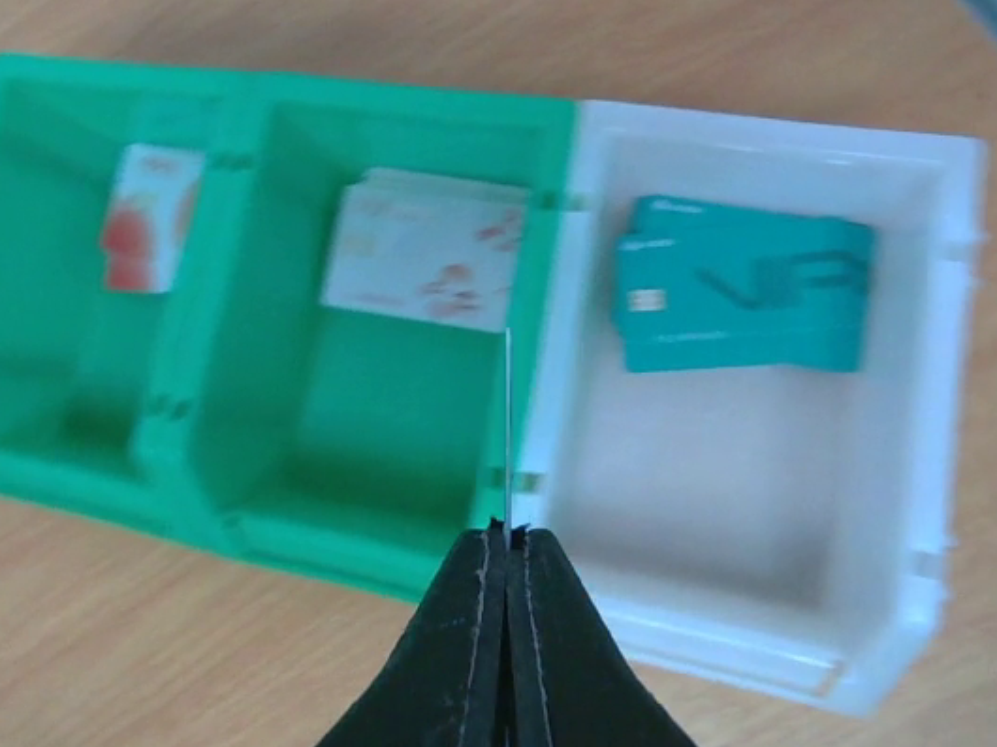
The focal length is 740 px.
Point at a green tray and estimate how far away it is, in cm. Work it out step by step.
Position in the image: (236, 416)
Endpoints: (179, 539), (286, 77)
Size in pixels = √((286 − 179)² + (539 − 77)²) = 474 px
Real size ≈ 17.9 cm
Depth = focal length × real size ÷ size in pixels = 740 × 17.9 ÷ 474 = 27.9 cm
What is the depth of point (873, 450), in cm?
24.2
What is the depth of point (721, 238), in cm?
27.8
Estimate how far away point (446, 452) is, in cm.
30.5
